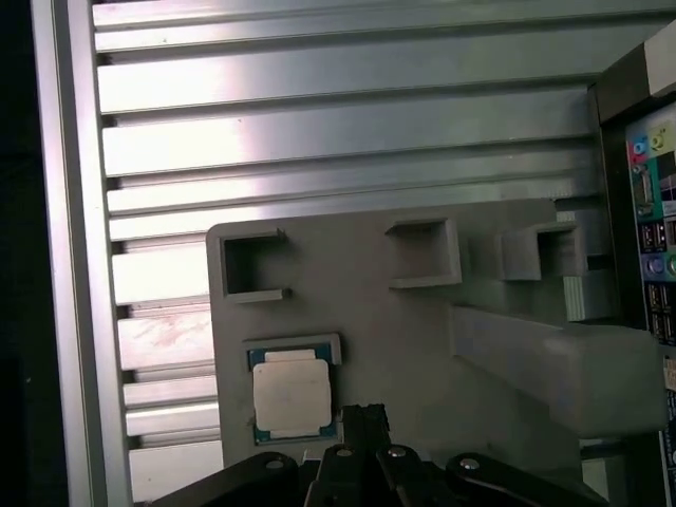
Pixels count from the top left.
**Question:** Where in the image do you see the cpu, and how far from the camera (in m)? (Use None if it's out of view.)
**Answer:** [292, 393], 0.236 m

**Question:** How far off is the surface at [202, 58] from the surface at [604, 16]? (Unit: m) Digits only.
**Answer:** 0.264

